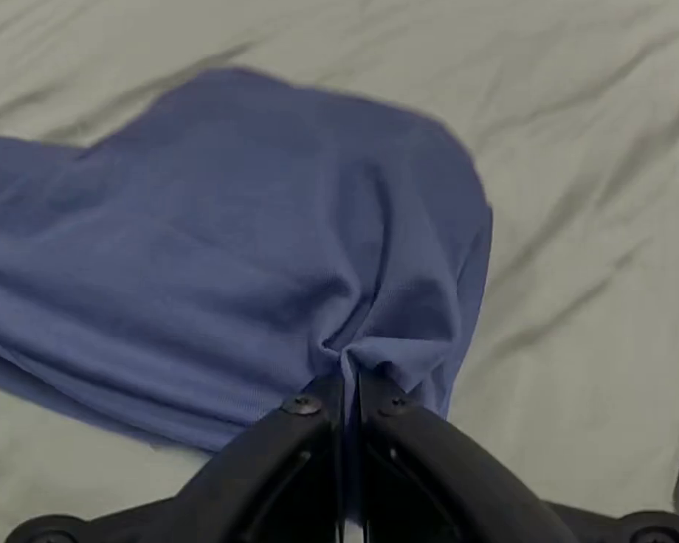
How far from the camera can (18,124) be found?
0.689 feet

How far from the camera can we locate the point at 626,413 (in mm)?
154

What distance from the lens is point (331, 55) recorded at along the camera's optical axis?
0.231 meters

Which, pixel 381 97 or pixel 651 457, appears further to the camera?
pixel 381 97

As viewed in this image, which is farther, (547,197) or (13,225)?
(547,197)

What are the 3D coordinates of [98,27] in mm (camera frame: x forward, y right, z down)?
(244, -186, -173)

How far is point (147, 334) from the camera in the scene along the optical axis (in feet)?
0.393

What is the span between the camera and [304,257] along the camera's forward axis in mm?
126

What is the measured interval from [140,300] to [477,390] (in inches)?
5.07

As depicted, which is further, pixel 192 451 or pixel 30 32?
pixel 30 32

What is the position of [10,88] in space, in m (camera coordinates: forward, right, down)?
(0.222, -0.241, -0.118)

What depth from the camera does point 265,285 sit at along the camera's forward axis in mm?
123

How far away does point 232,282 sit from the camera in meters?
0.124

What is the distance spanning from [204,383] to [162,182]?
2.74 inches

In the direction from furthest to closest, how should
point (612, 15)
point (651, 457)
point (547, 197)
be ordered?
point (612, 15) > point (547, 197) > point (651, 457)

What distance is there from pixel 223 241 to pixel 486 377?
115mm

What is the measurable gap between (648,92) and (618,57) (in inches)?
1.59

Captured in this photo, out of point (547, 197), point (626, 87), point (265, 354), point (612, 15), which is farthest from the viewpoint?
point (612, 15)

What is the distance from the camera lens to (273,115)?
148mm

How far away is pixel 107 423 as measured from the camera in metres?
0.135

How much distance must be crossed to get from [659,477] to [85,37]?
43.8 centimetres

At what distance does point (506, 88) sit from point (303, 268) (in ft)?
0.608

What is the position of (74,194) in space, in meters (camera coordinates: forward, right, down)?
(0.135, -0.099, -0.025)
